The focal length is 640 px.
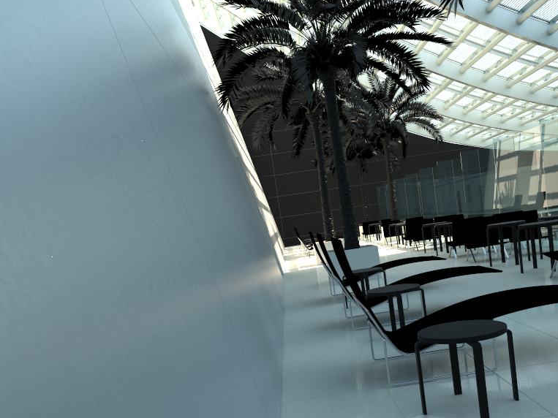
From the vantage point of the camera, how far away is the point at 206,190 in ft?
17.8

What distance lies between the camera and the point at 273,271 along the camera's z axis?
11.5 metres

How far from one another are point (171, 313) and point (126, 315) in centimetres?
56

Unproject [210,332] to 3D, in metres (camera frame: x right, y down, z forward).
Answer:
(-0.32, 0.58, 2.99)

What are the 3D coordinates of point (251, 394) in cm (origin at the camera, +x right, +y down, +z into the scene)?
(-15, 103, 344)

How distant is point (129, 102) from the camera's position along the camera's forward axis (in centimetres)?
332

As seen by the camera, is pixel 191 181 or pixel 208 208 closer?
pixel 191 181

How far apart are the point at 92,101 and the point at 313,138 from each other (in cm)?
3570

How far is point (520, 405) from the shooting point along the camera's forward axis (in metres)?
3.76

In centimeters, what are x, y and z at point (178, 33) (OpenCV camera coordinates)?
(-156, -269, 1059)

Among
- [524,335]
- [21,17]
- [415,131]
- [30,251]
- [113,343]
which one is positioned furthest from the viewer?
[415,131]

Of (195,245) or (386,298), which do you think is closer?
(195,245)

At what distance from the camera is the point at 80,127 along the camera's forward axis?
217 cm

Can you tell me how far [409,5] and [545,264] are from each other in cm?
613

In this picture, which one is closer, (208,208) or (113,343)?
(113,343)

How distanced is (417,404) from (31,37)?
3.20 metres

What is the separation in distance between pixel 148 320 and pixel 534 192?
1391 cm

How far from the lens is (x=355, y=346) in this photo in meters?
6.29

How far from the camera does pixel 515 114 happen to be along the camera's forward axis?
29.3 m

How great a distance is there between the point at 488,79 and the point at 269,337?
21921 mm

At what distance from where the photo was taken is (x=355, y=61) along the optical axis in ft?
37.6

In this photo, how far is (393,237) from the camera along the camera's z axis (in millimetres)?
25934

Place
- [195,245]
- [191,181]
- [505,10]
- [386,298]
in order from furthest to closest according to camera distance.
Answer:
[505,10] → [386,298] → [191,181] → [195,245]
